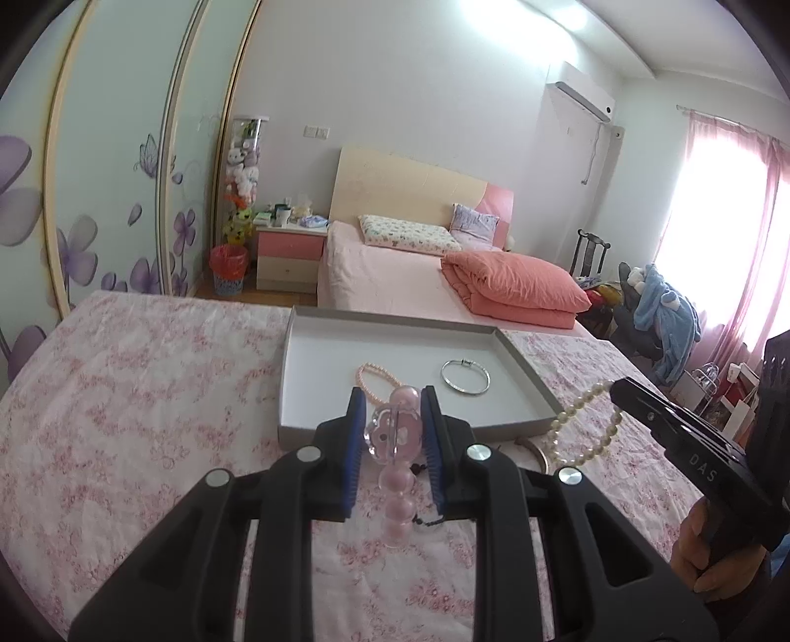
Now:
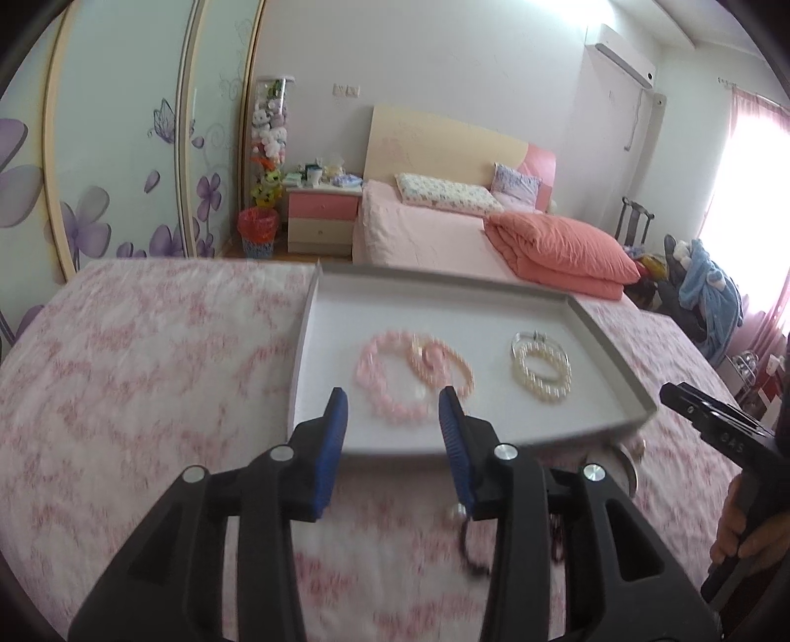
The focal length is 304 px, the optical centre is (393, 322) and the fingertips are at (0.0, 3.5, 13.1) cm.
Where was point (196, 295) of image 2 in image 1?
[197, 328]
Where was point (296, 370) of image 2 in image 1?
[281, 387]
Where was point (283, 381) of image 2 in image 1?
[269, 392]
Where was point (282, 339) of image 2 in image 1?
[267, 363]
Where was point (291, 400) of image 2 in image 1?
[279, 407]
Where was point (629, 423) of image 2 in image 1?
[534, 423]
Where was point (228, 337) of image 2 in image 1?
[227, 361]
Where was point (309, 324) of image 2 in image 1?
[288, 353]
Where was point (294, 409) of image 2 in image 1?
[281, 414]
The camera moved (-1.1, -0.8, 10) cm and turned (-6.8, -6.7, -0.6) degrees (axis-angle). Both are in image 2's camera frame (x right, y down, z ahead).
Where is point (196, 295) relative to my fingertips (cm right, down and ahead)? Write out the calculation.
Match in image 1: (197, 328)
Lens distortion: too large to triangulate
Estimated depth ≈ 27.8 cm
Right of the camera ≈ -21.3 cm
Down from the camera ≈ -2.9 cm
From the fingertips = (right, down, depth) − fingertips = (-21.3, -2.9, 27.8) − (0.0, 3.5, 13.1) = (-21.3, -6.4, 14.7) cm
Between the fingers? no
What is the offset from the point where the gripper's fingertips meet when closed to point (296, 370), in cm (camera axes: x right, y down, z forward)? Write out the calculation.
Match in image 1: (281, 387)
Lens distortion: too large to triangulate
Estimated depth ≈ 19.6 cm
Right of the camera ≈ -6.5 cm
Down from the camera ≈ 3.3 cm
From the fingertips = (right, down, depth) − fingertips = (-6.5, 3.3, 19.6) − (0.0, 3.5, 13.1) = (-6.5, -0.2, 6.5) cm
Between the fingers? no
